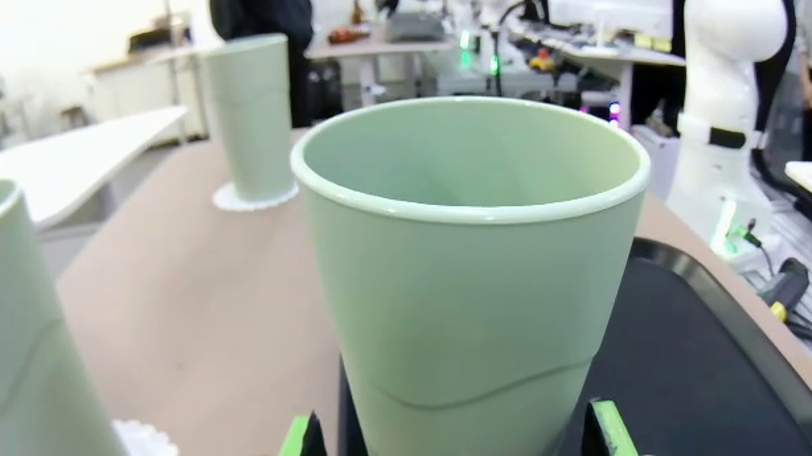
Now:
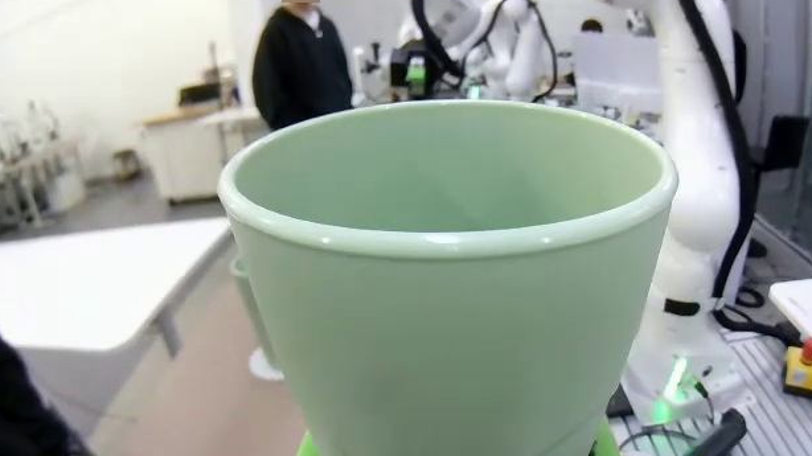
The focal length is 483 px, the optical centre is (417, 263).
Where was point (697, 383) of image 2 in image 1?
[747, 234]
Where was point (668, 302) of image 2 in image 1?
[713, 131]
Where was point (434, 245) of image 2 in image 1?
moved
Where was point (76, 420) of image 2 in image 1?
hidden
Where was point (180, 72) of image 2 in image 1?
[130, 20]
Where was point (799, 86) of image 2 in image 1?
hidden
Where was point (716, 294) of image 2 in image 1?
[759, 127]
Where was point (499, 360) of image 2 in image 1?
moved
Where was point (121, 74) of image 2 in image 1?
[69, 27]
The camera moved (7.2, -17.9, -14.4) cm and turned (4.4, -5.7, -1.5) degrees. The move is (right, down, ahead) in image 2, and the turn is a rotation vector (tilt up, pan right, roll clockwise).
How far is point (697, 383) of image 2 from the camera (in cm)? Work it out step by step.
In image 1: (747, 234)
Lens distortion: too large to triangulate
Estimated depth ≈ 66.7 cm
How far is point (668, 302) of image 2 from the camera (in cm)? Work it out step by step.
In image 1: (713, 131)
Lens distortion: too large to triangulate
Estimated depth ≈ 65.3 cm
